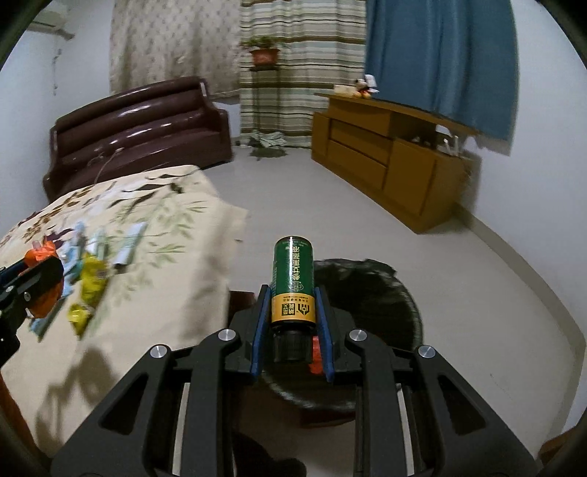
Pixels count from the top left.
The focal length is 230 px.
Depth estimate for the black-lined trash bin at <374, 293>, please. In cm, please. A rough figure will do. -> 34
The green bottle at <292, 279> is it farther from camera than the surface at <331, 161>? Reply YES or NO. -> NO
What distance separates the wooden cabinet at <385, 154> from the camera? In cm, please. A rough figure will do. -> 128
Estimate the real-world distance between the surface at <144, 327> and the green bottle at <292, 279>. In cm, please. A rough figure will do. -> 15
